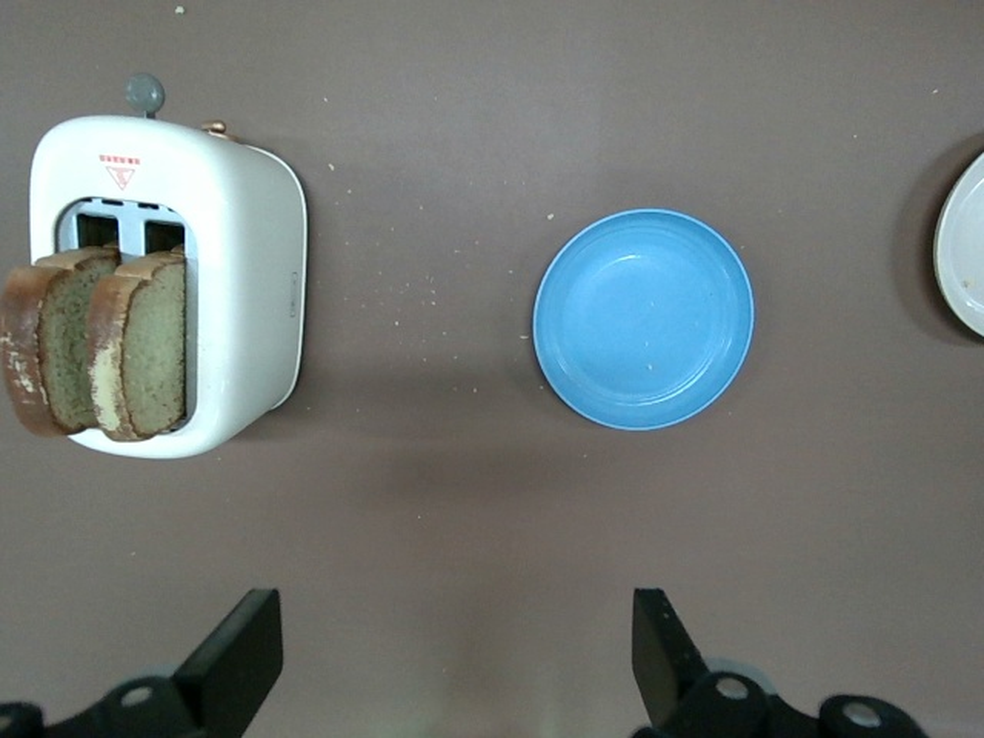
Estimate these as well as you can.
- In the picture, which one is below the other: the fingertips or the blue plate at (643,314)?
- The fingertips.
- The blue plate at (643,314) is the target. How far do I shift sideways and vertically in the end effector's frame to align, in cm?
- Right by 14.4 cm / up by 8.4 cm.
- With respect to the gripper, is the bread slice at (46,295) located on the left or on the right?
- Left.
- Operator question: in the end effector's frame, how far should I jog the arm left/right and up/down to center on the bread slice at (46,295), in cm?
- Left by 23.1 cm / up by 9.1 cm.
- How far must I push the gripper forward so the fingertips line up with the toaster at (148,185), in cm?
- 21.4 cm.
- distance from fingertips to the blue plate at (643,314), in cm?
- 42.5 cm.
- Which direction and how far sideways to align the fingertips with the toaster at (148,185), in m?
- Left by 0.204 m.
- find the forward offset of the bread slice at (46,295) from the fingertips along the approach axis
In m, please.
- 0.160 m.
